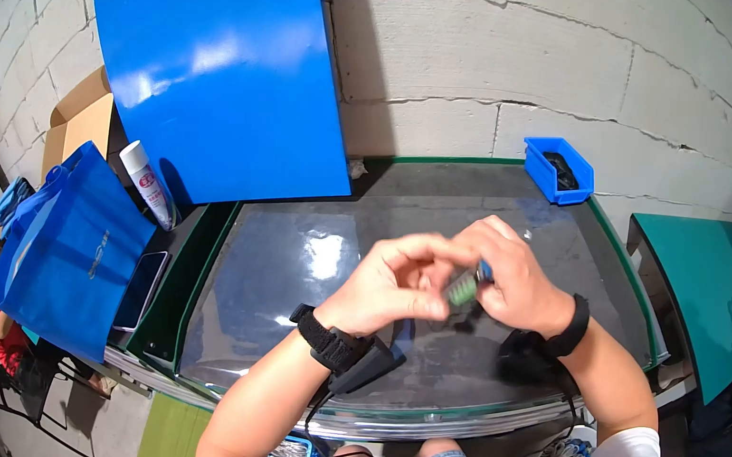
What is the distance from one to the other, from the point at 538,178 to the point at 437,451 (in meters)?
0.632

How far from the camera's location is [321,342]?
9.06 inches

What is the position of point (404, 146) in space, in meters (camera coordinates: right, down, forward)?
(0.077, -0.167, 0.573)

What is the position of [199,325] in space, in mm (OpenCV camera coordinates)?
(-238, 136, 351)

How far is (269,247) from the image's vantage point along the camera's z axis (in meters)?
0.444

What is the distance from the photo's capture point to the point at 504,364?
26.5 centimetres

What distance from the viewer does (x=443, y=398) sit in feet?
0.864

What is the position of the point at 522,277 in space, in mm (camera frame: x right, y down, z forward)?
(132, 40, 219)

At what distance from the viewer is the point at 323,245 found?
43.8 centimetres

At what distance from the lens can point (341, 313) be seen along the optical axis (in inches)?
9.12

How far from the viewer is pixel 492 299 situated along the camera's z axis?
9.40 inches

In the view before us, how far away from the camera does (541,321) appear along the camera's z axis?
0.717 ft

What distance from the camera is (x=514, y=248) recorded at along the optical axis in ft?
0.761

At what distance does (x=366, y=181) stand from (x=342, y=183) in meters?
0.083

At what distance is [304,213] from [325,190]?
0.055m
